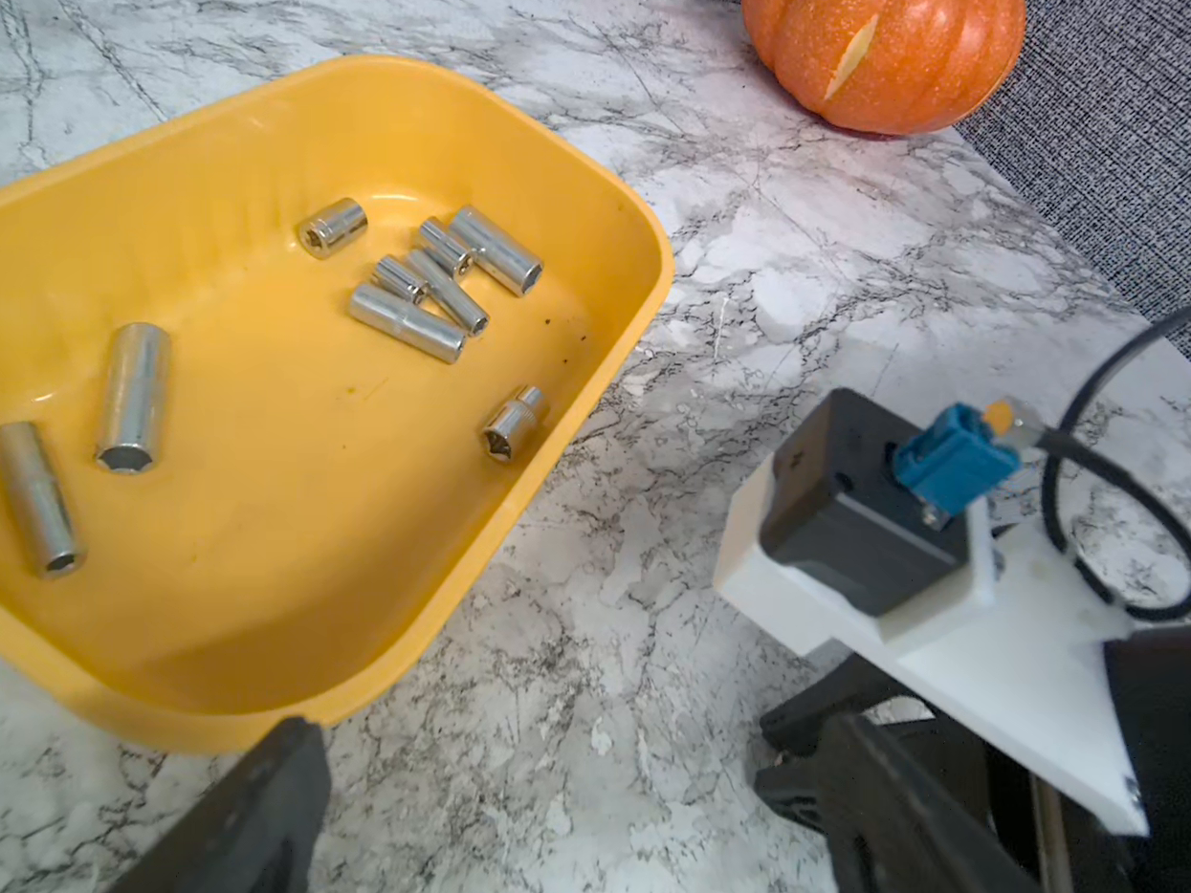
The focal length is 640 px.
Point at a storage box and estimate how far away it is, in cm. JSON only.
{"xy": [21, 263], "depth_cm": 17.8}
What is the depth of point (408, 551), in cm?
21.3
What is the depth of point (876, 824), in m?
0.080
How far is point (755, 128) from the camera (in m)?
0.476
